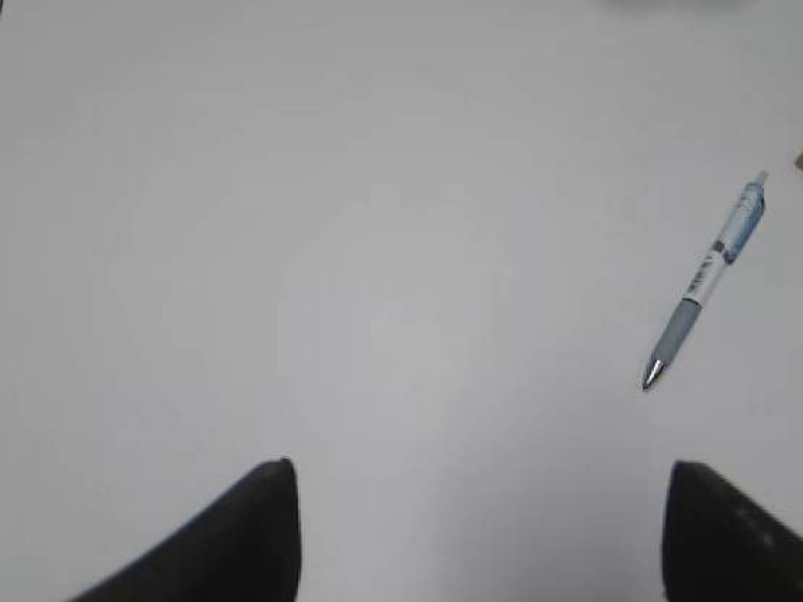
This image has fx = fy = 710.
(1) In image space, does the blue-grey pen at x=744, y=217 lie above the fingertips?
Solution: Yes.
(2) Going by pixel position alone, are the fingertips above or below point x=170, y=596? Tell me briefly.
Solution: The fingertips appear above point x=170, y=596 in the photo.
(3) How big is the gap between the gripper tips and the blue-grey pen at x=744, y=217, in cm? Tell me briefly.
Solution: Distance from the fingertips to the blue-grey pen: 33.4 centimetres.
